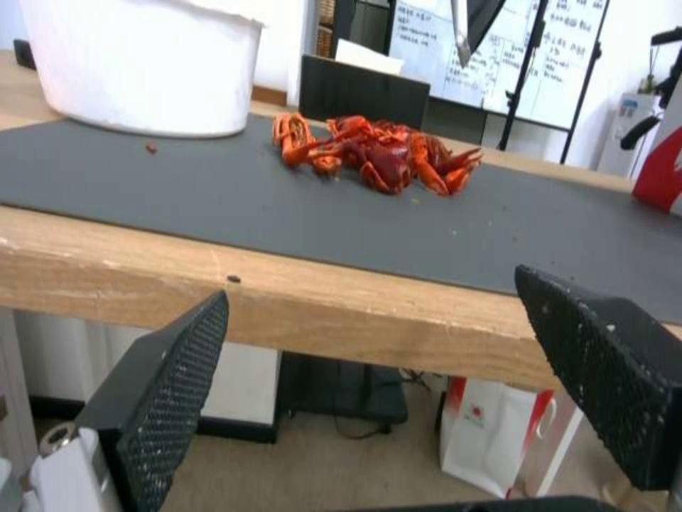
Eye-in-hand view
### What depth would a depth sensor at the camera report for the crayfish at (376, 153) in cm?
About 30.0 cm.

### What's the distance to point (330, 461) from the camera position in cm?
About 105.3 cm.

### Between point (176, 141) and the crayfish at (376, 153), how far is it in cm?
About 17.9 cm.

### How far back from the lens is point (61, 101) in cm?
About 29.3 cm.

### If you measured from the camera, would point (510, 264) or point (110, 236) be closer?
Point (110, 236).

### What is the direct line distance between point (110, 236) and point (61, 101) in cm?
About 21.2 cm.

